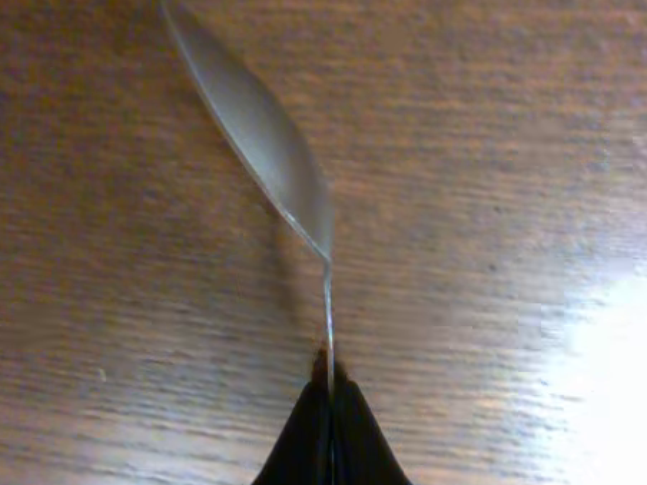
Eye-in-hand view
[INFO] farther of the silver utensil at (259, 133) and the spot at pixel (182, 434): the spot at pixel (182, 434)
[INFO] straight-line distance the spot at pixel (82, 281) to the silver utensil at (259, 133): 4.6 cm
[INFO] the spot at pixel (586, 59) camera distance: 7.6 cm
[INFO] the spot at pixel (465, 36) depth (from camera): 7.6 cm
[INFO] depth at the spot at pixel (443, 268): 8.8 cm
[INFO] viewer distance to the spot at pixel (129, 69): 7.9 cm
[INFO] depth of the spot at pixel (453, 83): 7.8 cm
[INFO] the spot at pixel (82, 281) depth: 9.1 cm
